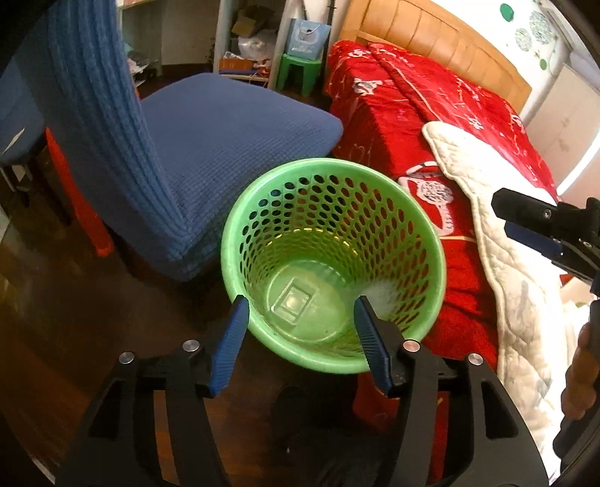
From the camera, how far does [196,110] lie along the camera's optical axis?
0.345 m

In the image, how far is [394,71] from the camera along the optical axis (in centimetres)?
66.2

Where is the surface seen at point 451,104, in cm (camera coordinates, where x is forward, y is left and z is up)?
(57.4, -52.3, 48.1)

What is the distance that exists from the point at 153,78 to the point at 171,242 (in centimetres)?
203.7

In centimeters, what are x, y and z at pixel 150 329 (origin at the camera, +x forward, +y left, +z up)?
(52.0, 43.0, -24.9)

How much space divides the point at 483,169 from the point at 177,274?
50.7 cm

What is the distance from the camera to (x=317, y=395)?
0.515 meters

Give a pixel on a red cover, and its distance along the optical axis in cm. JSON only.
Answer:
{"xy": [431, 112], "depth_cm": 45.9}

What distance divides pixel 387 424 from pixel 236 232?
12.90 inches

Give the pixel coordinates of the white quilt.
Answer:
[506,262]

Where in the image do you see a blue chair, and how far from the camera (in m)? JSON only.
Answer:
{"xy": [224, 127], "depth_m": 0.331}

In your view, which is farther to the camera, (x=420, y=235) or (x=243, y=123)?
(x=243, y=123)

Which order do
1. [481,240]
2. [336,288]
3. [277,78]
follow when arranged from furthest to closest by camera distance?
[277,78], [336,288], [481,240]

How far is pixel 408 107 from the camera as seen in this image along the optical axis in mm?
511

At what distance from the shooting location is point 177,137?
0.297 meters

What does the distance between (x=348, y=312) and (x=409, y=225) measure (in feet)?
0.728

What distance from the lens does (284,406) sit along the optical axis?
0.474 m

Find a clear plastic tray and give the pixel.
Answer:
[294, 301]

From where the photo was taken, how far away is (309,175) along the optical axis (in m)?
0.310

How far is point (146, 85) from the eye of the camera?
118.3 centimetres

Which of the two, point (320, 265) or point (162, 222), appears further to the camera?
point (320, 265)
